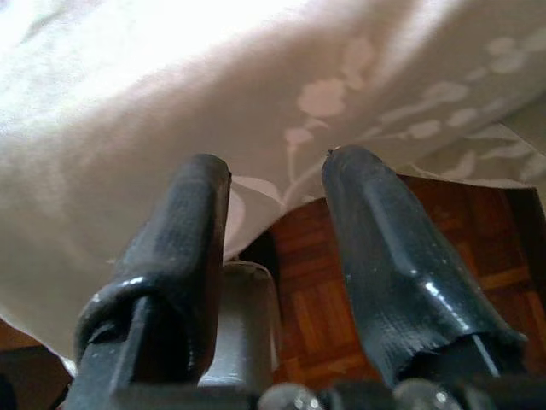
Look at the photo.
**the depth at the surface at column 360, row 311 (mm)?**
Around 68 millimeters

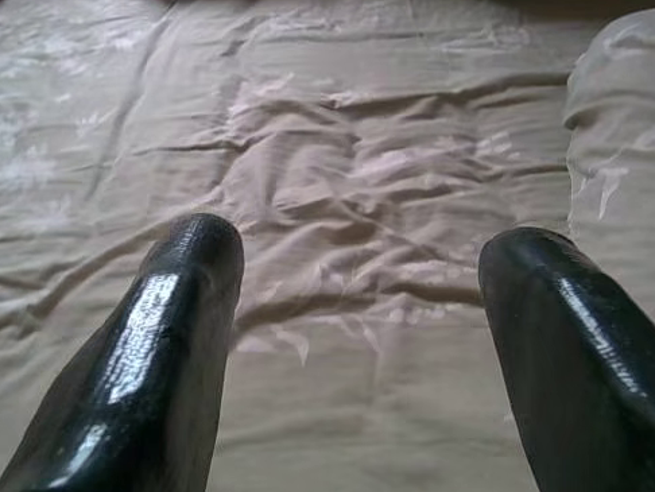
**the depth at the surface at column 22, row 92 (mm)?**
Around 748 millimeters

